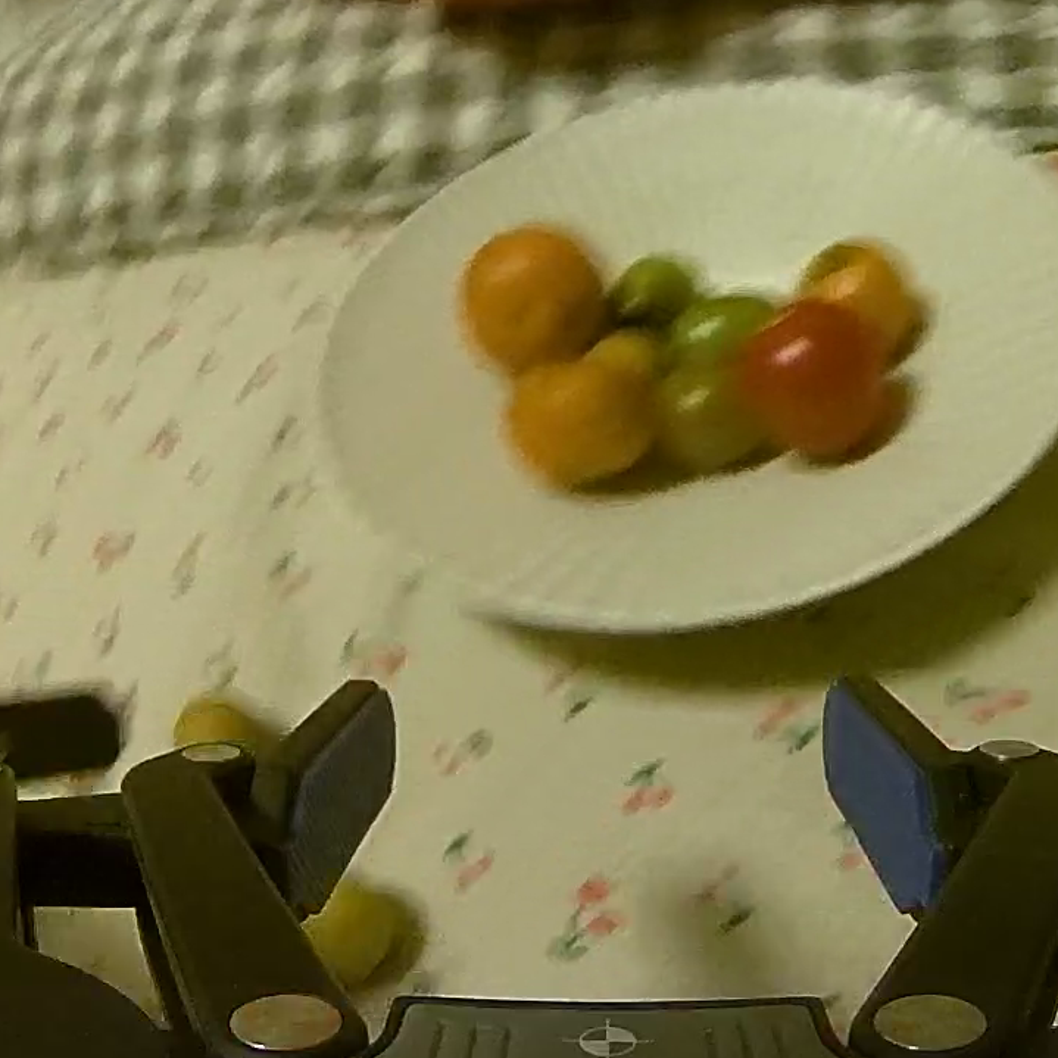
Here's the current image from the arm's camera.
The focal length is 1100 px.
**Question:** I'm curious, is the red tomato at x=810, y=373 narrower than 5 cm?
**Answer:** Yes.

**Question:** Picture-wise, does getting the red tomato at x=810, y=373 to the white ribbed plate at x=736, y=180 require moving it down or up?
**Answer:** Up.

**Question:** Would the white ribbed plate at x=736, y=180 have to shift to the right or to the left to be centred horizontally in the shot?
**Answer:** Left.

